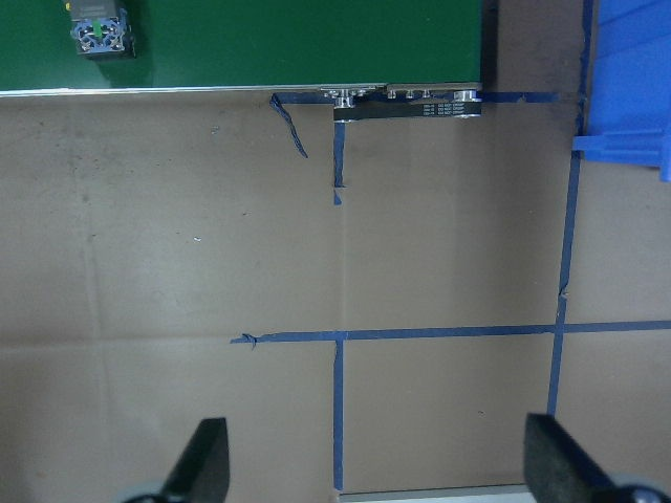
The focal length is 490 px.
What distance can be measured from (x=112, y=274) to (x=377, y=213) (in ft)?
0.897

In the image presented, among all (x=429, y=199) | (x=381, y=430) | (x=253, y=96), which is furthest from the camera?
(x=381, y=430)

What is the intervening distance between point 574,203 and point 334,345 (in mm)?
289

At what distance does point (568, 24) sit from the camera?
46.5 cm

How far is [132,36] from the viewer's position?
0.380 m

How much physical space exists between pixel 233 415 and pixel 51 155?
1.049 feet

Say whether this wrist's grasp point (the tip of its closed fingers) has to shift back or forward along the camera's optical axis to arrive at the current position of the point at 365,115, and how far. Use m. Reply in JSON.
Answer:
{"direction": "forward", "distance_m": 0.260}

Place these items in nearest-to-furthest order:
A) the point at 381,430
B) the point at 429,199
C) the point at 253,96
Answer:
the point at 253,96
the point at 429,199
the point at 381,430

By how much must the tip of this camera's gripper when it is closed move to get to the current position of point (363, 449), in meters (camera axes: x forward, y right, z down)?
(0.387, 0.017, 0.164)

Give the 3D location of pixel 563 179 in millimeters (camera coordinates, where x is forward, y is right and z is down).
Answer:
(497, 230, -73)

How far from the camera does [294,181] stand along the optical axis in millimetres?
481

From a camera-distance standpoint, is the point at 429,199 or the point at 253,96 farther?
the point at 429,199

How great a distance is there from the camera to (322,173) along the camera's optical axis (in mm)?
481

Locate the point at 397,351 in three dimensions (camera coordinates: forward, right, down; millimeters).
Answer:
(525, 65, 108)

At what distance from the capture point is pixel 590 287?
20.61 inches

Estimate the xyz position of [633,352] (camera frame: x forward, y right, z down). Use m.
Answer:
(0.543, 0.330, 0.113)

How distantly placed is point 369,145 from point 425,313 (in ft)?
0.610

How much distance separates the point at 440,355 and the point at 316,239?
18.7cm

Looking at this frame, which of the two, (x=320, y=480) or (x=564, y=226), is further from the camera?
(x=320, y=480)

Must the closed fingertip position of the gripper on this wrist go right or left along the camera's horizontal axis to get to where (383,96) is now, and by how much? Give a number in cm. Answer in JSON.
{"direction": "right", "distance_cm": 2.7}

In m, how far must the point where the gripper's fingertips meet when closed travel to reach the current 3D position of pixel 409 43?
0.325

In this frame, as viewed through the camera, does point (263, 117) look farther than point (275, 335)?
No

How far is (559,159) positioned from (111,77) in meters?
0.419

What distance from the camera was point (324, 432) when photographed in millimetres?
540

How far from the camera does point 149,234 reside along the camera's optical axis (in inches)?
19.03

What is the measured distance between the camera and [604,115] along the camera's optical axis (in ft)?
1.492

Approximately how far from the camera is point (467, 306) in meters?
0.519
